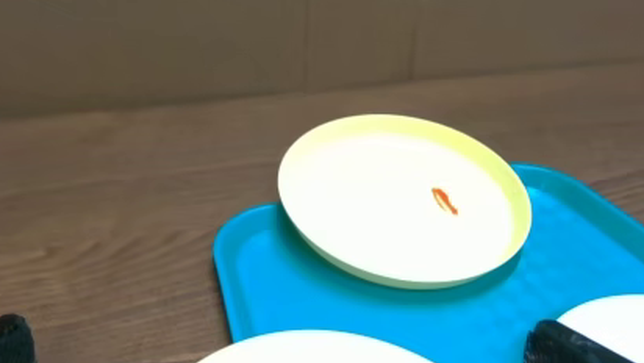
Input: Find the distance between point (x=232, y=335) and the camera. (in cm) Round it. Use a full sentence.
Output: From where the picture was taken, point (x=232, y=335) is about 29 cm away.
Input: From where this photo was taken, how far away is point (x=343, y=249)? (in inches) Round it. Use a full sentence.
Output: In camera coordinates, point (x=343, y=249) has a depth of 14 in.
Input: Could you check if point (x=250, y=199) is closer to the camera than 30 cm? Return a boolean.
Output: False
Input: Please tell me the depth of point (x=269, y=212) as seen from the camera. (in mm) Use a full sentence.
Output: The range from the camera to point (x=269, y=212) is 390 mm.
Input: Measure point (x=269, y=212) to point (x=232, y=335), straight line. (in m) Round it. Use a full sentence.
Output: From point (x=269, y=212) to point (x=232, y=335) it is 0.12 m.
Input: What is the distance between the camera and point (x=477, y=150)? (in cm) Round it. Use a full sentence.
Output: In this image, the depth of point (x=477, y=150) is roughly 43 cm.
